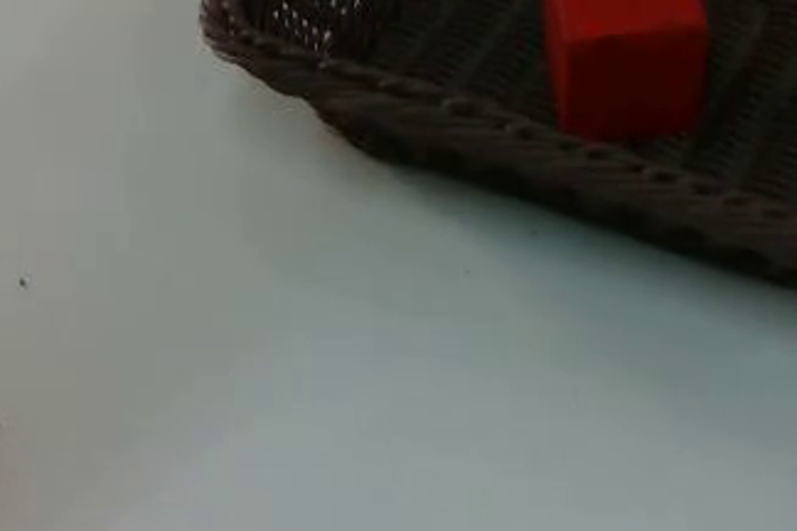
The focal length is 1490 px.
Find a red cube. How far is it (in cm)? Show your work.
Position in the image: (626, 13)
Edge pixels: (550, 50), (706, 30)
Span in pixels = sqrt((706 - 550)^2 + (50 - 30)^2) = 157 px
Physical span: about 5.4 cm
Depth = focal length * physical span / span in pixels = 1490 * 5.4 / 157 = 51.2 cm
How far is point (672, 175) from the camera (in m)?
0.467
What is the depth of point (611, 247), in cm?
52.9
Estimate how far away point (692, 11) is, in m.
0.512
